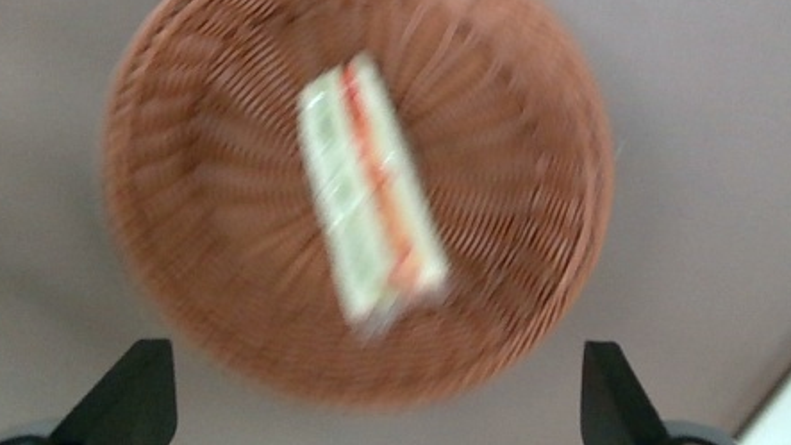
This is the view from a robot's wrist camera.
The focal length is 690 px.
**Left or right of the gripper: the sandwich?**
left

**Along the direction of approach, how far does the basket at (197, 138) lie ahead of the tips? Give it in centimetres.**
27.7

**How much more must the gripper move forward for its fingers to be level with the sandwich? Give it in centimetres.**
18.6

